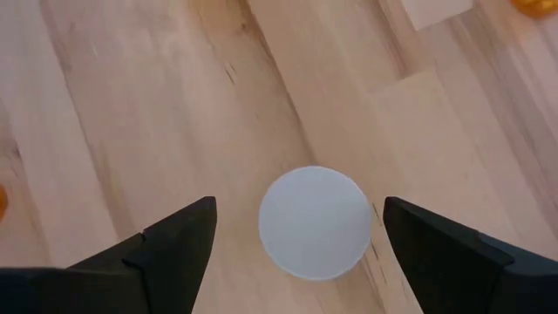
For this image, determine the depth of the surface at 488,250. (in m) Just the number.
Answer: 0.064
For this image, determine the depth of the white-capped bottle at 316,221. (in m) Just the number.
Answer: 0.110
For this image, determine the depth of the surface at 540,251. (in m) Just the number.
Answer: 0.165
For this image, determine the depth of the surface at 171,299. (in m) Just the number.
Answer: 0.070
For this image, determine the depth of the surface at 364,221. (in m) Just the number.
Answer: 0.109
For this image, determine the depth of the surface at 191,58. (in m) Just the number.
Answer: 0.191
